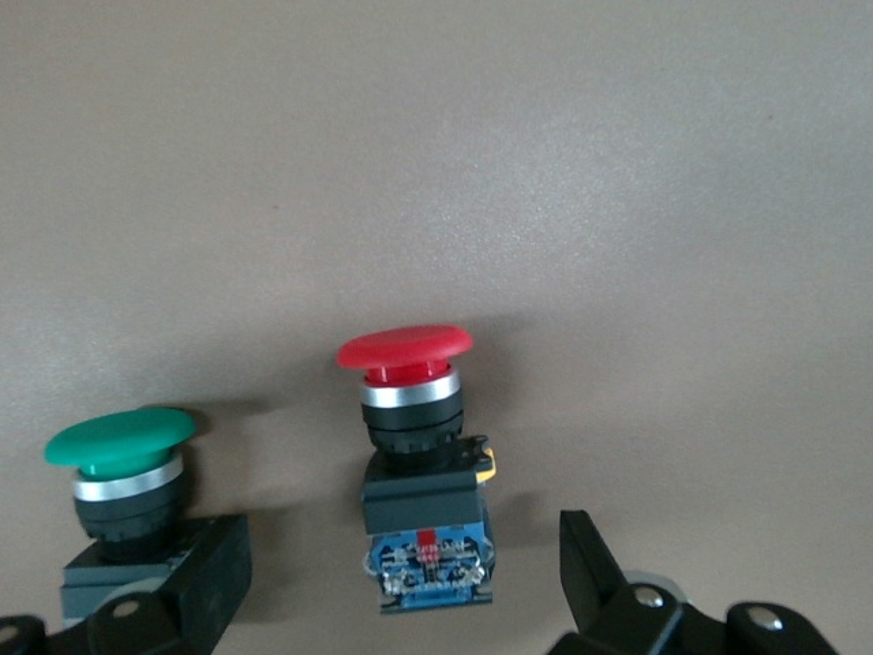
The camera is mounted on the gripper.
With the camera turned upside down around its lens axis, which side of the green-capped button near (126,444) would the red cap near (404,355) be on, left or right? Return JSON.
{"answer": "left"}
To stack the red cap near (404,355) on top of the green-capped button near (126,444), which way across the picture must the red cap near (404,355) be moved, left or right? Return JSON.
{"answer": "left"}
